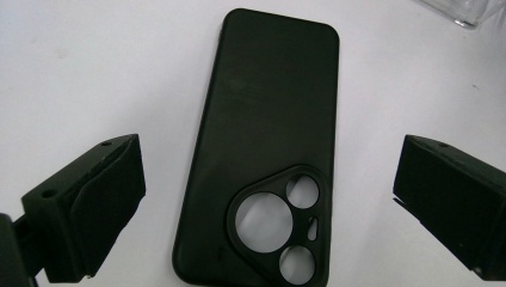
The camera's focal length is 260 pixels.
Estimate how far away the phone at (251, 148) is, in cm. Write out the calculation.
Physical span ≈ 7.6 cm
Edges: (196, 144), (334, 155)
Span in the image = √((334 - 196)² + (155 - 144)²) = 138 px
Distance = focal length · physical span / span in the image = 260 · 7.6 / 138 = 14.3 cm
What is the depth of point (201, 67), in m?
0.164
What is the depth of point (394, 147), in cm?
16.0
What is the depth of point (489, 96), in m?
0.179
